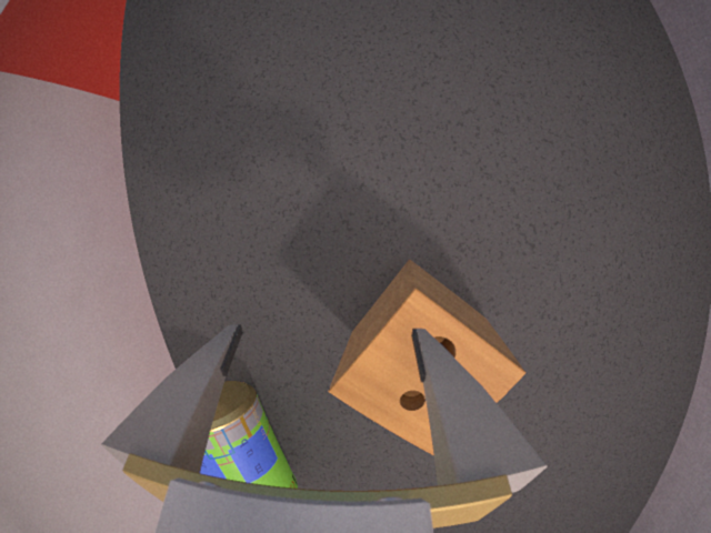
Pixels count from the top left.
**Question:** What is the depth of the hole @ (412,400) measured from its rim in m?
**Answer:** 0.013 m

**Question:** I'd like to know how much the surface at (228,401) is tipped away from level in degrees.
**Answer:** 90 deg

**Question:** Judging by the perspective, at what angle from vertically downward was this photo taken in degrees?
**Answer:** 13 deg

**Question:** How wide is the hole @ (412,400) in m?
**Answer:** 0.012 m

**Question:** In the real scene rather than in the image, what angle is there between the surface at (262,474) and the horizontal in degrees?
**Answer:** 61 deg

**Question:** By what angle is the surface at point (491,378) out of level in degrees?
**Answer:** 0 deg

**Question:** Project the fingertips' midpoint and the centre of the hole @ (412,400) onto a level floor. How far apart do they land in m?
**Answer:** 0.055 m

